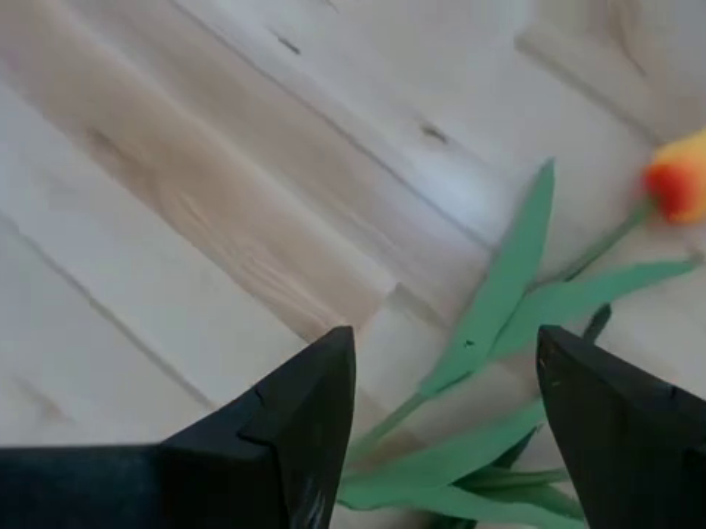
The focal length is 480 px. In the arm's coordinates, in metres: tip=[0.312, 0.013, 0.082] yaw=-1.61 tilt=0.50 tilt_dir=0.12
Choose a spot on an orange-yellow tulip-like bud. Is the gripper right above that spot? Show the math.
Orange-yellow tulip-like bud: pixel (705, 169)
Spot straight below the gripper: (446, 341)
Error right in the picture: about 0.095 m
Error up in the picture: about 0.063 m
Picture right, in the arm's axes = (cos(yaw), sin(yaw)) = (cos(-1.61), sin(-1.61)) = (-0.039, -0.999)
Picture up, in the arm's axes = (-sin(yaw), cos(yaw)) = (0.999, -0.039)
Move = error right * picture right + error up * picture up = 0.095 * (-0.039, -0.999) + 0.063 * (0.999, -0.039) = (0.059, -0.097) m
Target = tip + move = (0.312, 0.013) + (0.059, -0.097) = (0.371, -0.084) m
Distance to move = sqrt(0.059^2 + (-0.097)^2) = 0.114 m
Lined up (within 0.02 m)? 0.114 >= 0.02, so no
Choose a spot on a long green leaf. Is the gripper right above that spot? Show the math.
Long green leaf: pixel (511, 274)
Spot straight below the gripper: (446, 341)
Error right in the picture: about 0.026 m
Error up in the picture: about 0.028 m
Picture right, in the arm's axes = (cos(yaw), sin(yaw)) = (cos(-1.61), sin(-1.61)) = (-0.039, -0.999)
Picture up, in the arm's axes = (-sin(yaw), cos(yaw)) = (0.999, -0.039)
Move = error right * picture right + error up * picture up = 0.026 * (-0.039, -0.999) + 0.028 * (0.999, -0.039) = (0.027, -0.027) m
Target = tip + move = (0.312, 0.013) + (0.027, -0.027) = (0.339, -0.014) m
Distance to move = sqrt(0.027^2 + (-0.027)^2) = 0.038 m
Lined up (within 0.02 m)? 0.038 >= 0.02, so no
